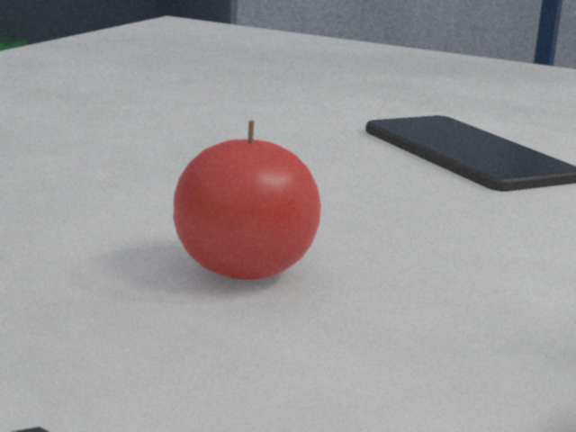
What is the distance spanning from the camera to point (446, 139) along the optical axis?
0.721 metres

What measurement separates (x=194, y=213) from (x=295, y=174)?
4.7cm

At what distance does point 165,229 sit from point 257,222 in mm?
105

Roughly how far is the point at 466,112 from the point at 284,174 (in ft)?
1.369

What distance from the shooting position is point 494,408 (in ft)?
1.251

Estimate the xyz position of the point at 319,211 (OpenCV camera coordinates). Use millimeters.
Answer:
(14, -2, 472)

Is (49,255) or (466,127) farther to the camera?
(466,127)

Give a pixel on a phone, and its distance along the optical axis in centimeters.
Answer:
(473, 153), 69.1 centimeters

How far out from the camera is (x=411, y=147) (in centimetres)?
70.8

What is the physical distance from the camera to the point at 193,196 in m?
0.456

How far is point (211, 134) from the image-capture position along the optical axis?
0.728 meters

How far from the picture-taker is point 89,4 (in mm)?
1938

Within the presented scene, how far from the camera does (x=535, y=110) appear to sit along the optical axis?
868 mm

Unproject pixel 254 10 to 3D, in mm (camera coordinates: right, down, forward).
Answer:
(-96, -583, 2971)

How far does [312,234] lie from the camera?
1.543 feet

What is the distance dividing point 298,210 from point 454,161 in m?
0.239

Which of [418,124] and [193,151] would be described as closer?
[193,151]

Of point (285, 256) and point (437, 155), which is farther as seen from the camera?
point (437, 155)
